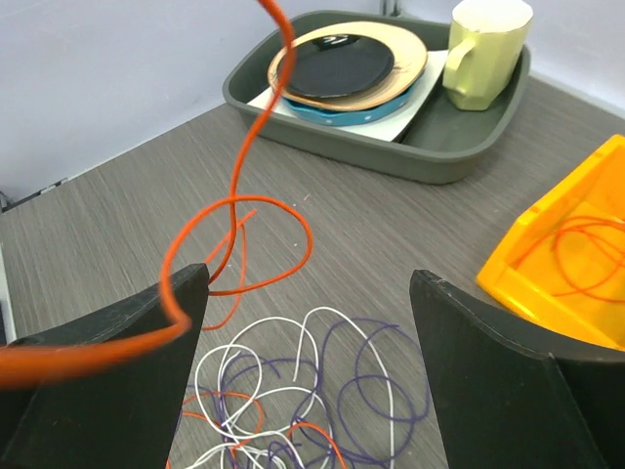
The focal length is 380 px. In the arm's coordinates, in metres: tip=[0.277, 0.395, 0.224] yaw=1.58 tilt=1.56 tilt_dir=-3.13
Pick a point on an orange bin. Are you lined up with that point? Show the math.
Orange bin: pixel (557, 268)
Spot straight below the gripper: (340, 416)
Gap right in the picture ≈ 0.208 m
Gap up in the picture ≈ 0.120 m
Picture right, in the arm's axes = (cos(yaw), sin(yaw)) = (cos(1.58), sin(1.58)) = (-0.009, 1.000)
Picture up, in the arm's axes = (-sin(yaw), cos(yaw)) = (-1.000, -0.009)
Move = gap right × picture right + gap up × picture up = 0.208 × (-0.009, 1.000) + 0.120 × (-1.000, -0.009) = (-0.122, 0.207) m
New position = tip + move = (0.277, 0.395) + (-0.122, 0.207) = (0.155, 0.602) m
Length of the move = √((-0.122)² + 0.207²) = 0.240 m
Lined up (within 0.02 m)? 0.240 ≥ 0.02, so no
